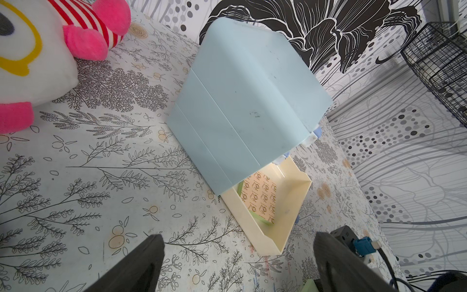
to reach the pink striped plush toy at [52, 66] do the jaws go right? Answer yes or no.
no
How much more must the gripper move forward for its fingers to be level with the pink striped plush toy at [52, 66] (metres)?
about 0.103 m
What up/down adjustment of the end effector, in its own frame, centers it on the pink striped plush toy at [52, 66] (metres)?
up: 0.082 m
